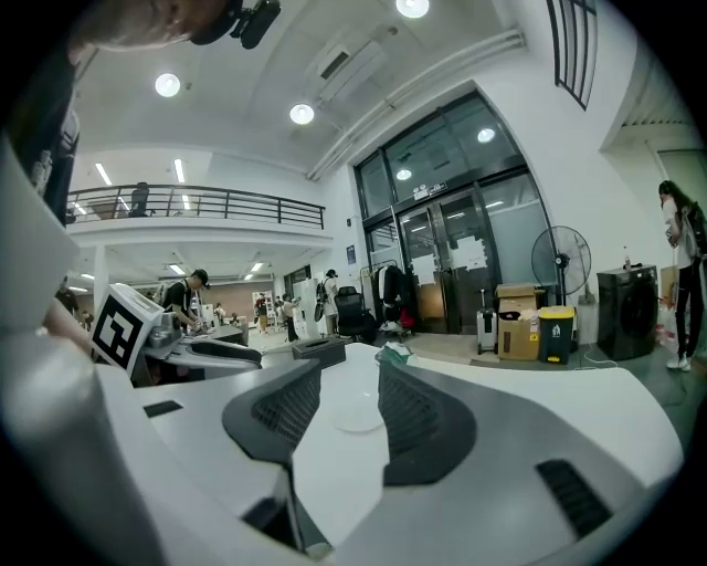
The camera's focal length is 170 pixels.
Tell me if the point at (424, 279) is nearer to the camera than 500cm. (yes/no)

yes

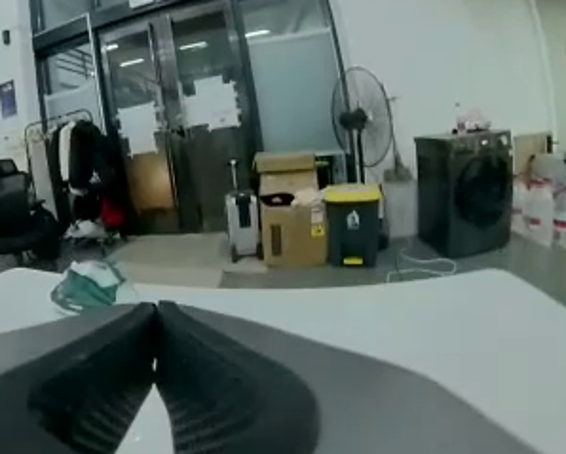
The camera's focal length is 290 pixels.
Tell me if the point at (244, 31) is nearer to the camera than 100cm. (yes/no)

no

